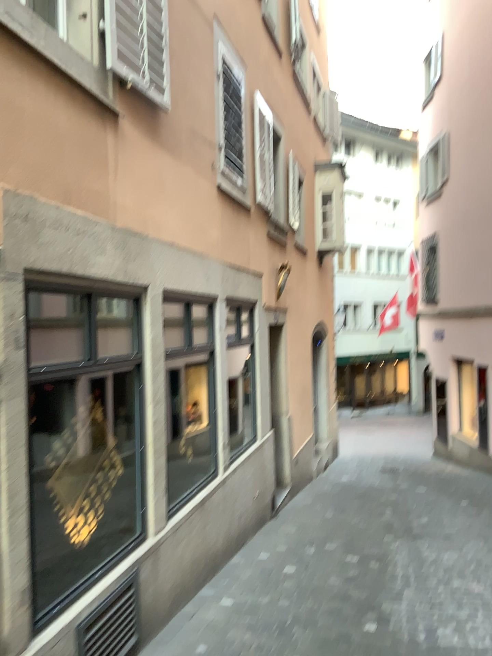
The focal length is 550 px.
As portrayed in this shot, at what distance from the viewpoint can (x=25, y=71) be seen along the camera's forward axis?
2457 mm

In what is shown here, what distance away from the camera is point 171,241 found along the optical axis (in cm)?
407

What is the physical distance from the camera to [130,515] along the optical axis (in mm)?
3561

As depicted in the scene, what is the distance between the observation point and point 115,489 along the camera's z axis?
11.1 feet

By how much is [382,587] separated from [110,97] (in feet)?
13.4

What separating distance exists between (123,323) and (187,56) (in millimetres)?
2332

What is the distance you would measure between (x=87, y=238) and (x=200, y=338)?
1859 mm

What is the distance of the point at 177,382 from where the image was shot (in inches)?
171

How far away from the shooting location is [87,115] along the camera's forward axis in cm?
296

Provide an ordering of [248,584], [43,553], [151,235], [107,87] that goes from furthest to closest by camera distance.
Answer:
[248,584] > [151,235] > [107,87] > [43,553]

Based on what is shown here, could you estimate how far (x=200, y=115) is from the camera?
4.71m

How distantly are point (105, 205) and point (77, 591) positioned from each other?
6.84 feet

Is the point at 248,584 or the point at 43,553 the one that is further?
the point at 248,584

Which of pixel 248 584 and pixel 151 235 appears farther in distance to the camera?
pixel 248 584

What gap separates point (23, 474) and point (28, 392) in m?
0.38

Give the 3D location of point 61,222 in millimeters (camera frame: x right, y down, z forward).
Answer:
(-919, -511, 2715)

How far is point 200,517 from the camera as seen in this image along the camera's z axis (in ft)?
14.6

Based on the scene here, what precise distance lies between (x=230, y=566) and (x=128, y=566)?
1.76 meters

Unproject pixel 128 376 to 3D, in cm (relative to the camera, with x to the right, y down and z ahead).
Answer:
(-78, 33, 358)

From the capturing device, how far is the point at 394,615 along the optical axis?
3963 millimetres

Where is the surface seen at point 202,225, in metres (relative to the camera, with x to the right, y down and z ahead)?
(-0.38, -0.85, 4.64)

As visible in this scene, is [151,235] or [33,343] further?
[151,235]

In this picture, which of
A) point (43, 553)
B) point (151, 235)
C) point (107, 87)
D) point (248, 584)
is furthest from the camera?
point (248, 584)
